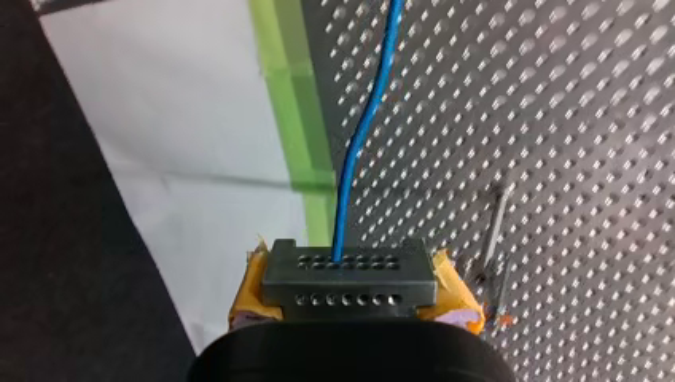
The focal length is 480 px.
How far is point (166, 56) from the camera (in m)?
0.47
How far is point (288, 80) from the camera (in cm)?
43.0
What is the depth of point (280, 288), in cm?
11.3
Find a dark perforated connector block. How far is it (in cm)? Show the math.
Pixel: (378, 285)
Edge pixels: (263, 280), (433, 278)
Size in the image = sqrt((433 - 263)^2 + (280 - 278)^2) = 170 px
True size: about 4.0 cm
Depth = focal length * true size / size in the image = 480 * 4.0 / 170 = 11.3 cm
